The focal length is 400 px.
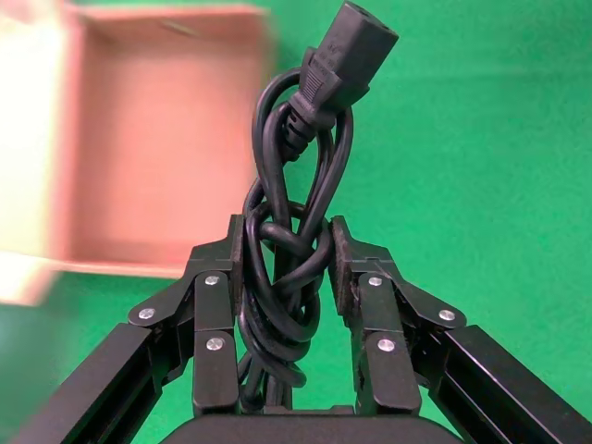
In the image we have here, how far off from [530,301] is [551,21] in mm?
246

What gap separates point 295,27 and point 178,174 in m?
0.186

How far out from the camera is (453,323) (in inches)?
4.26

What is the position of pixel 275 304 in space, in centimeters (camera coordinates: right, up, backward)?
(-0.8, -3.0, -14.5)

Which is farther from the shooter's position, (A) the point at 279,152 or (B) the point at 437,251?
(B) the point at 437,251

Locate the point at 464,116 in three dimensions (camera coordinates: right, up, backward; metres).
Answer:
(0.152, 0.096, -0.377)

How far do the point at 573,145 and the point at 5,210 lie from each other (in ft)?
1.883

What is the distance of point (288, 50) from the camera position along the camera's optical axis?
397mm

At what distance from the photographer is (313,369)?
38.6 centimetres

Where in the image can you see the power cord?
(293,231)

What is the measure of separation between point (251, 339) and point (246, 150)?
0.275m

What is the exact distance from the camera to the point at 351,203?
0.387 meters

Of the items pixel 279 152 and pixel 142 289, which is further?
pixel 142 289

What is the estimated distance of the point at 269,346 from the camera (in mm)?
149

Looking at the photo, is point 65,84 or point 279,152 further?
point 65,84

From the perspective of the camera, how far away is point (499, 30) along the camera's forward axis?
14.81 inches

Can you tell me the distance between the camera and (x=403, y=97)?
1.261 feet

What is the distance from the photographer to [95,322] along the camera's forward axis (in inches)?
16.27
